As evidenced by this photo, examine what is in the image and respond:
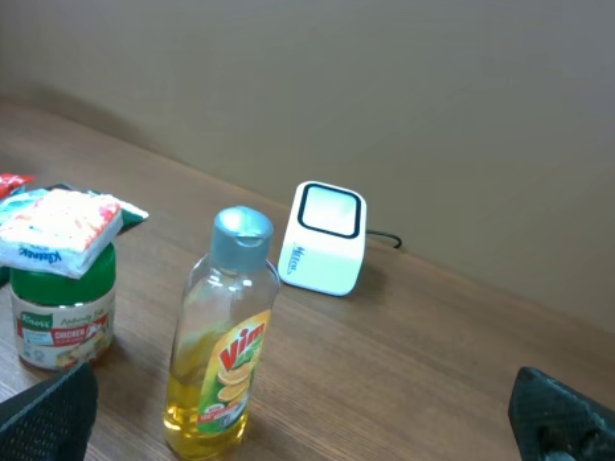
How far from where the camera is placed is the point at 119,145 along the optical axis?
2.478 feet

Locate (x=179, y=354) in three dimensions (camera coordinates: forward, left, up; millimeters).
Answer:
(245, 74, -71)

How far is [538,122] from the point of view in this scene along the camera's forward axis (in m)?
0.518

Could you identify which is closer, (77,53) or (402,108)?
(402,108)

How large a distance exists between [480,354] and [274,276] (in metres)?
0.306

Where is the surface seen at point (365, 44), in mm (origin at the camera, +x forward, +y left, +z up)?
(568, -77, 248)

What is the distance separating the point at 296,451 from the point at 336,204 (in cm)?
29.1

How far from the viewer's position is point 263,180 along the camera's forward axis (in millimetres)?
698

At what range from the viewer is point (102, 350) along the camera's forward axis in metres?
0.324

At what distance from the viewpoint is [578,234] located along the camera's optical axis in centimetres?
54.0

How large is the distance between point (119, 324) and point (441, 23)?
19.47 inches

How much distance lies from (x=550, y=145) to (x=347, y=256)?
291mm

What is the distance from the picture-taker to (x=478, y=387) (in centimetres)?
40.2

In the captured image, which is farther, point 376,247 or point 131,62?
point 131,62

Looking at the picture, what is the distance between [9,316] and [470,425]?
387 millimetres

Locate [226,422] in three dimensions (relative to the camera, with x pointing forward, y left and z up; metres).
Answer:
(0.266, 0.050, -0.119)

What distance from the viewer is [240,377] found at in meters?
0.252

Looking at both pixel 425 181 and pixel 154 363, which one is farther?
pixel 425 181

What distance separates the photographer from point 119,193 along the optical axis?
1.918ft

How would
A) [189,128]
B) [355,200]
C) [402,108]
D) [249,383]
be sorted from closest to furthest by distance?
[249,383] < [355,200] < [402,108] < [189,128]

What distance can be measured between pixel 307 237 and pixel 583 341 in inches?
14.53

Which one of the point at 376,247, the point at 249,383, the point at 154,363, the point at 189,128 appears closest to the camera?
the point at 249,383

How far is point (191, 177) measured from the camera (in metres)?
0.702
